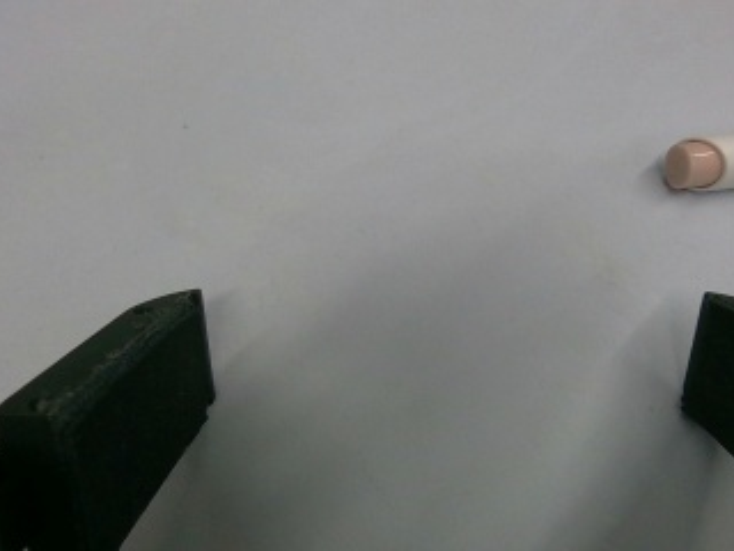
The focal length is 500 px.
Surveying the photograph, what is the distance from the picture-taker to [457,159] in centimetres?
12.5

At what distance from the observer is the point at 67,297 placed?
4.55 inches

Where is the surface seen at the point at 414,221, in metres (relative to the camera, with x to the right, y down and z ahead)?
(0.011, -0.013, 0.118)

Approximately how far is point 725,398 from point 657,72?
10.1 cm

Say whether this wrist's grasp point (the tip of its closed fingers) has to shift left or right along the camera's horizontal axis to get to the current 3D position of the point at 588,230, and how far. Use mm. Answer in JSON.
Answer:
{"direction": "right", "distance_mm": 34}

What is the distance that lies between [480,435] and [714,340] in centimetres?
4.4

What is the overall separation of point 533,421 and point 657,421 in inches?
0.97

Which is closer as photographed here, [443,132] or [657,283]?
[657,283]

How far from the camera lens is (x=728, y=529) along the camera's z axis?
0.09 meters

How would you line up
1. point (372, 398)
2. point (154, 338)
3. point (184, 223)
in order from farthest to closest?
point (184, 223) → point (372, 398) → point (154, 338)

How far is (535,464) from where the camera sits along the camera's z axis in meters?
0.09

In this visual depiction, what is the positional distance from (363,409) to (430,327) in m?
0.02

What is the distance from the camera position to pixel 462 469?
9.3cm

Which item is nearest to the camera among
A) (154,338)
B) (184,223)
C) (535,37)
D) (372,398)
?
(154,338)

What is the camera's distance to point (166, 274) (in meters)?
0.12

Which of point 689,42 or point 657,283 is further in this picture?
point 689,42

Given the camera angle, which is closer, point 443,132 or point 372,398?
point 372,398

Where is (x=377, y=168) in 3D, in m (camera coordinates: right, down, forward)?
(0.003, -0.027, 0.126)

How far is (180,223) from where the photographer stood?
0.12 meters

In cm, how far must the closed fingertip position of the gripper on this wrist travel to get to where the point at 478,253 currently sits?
1.5

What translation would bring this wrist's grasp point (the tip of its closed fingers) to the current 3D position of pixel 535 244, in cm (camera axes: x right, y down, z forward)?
(2.1, -1.5, 0.1)

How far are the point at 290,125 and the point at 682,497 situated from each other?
0.401ft

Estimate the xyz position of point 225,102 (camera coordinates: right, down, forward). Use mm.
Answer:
(-38, -47, 139)

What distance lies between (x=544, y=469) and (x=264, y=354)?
0.06 meters

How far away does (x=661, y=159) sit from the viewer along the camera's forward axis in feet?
0.40

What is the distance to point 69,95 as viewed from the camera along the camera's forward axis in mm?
144

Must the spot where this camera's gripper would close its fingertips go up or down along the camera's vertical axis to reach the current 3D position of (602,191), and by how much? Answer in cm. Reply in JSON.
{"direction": "up", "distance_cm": 2.8}
